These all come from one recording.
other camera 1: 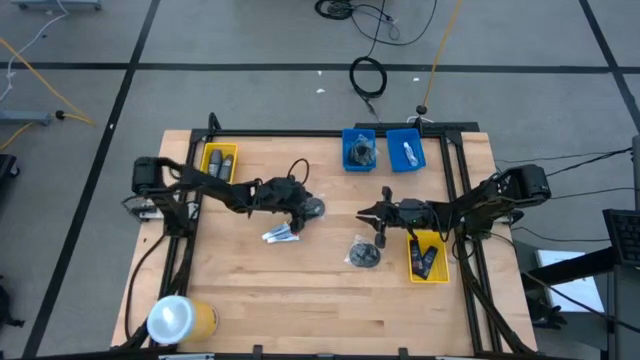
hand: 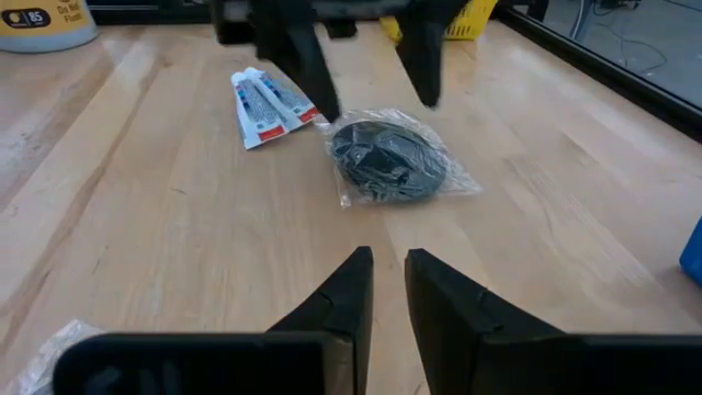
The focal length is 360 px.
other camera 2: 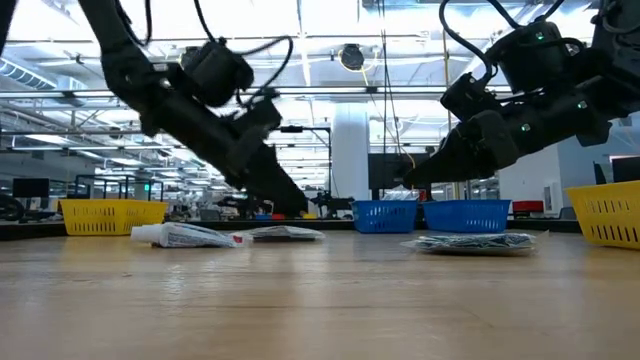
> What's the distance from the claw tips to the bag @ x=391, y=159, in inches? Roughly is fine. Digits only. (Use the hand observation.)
6
